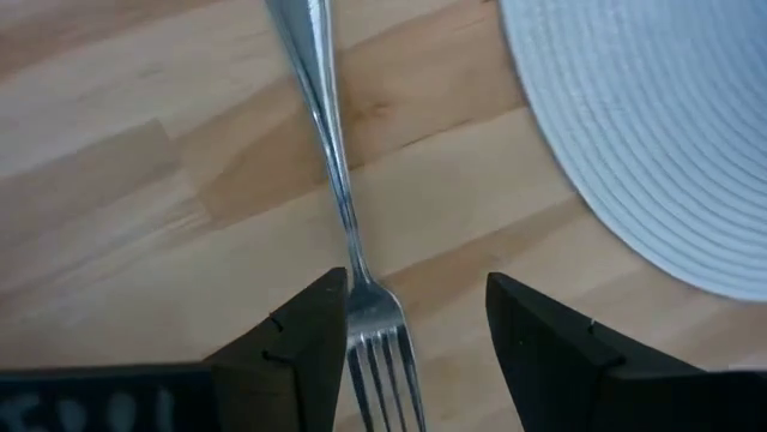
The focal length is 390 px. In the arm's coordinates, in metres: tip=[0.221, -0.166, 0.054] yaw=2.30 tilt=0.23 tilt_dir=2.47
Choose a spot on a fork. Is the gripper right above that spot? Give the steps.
Fork: at (343, 205)
Spot straight below the gripper: (384, 230)
Offset right in the image ≈ -0.017 m
Offset up in the image ≈ 0.011 m
Image right, in the arm's axes = (cos(yaw), sin(yaw)) = (cos(2.30), sin(2.30)) = (-0.666, 0.746)
Image up, in the arm's axes = (-sin(yaw), cos(yaw)) = (-0.746, -0.666)
Move = offset right × image right + offset up × image up = -0.017 × (-0.666, 0.746) + 0.011 × (-0.746, -0.666) = (0.003, -0.020) m
Goal = tip + move = (0.221, -0.166) + (0.003, -0.020) = (0.224, -0.186) m
Distance to move = √(0.003² + (-0.020)²) = 0.02022 m
Lined up (within 0.02 m)? 0.02022 ≥ 0.02, so no
